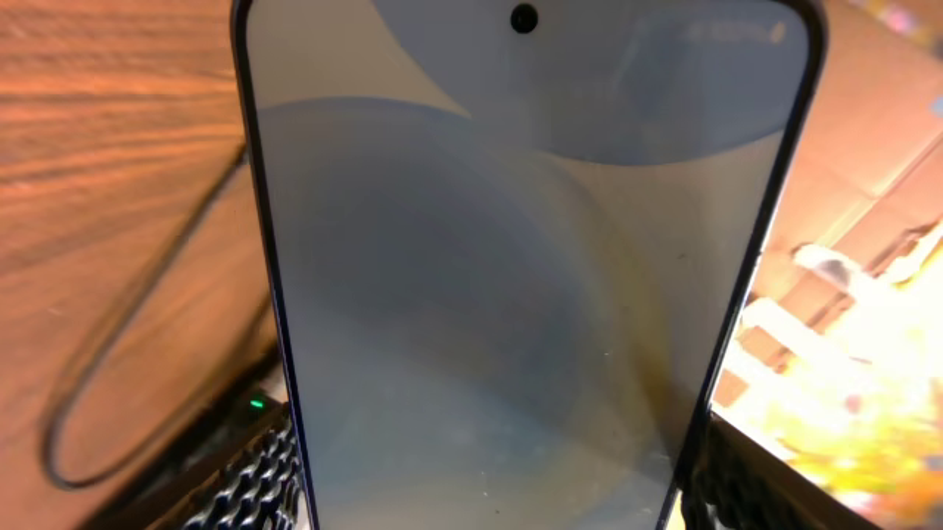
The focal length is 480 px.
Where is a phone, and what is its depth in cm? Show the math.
Position in the image: (522, 155)
Endpoints: (268, 265), (755, 265)
Size in the image = 755 - 268 = 487 px
True size ~ 7.1 cm
Distance = focal length * true size / size in the image = 480 * 7.1 / 487 = 7.0 cm
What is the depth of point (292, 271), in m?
0.071
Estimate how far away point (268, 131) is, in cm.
6.4
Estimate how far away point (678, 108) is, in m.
0.061
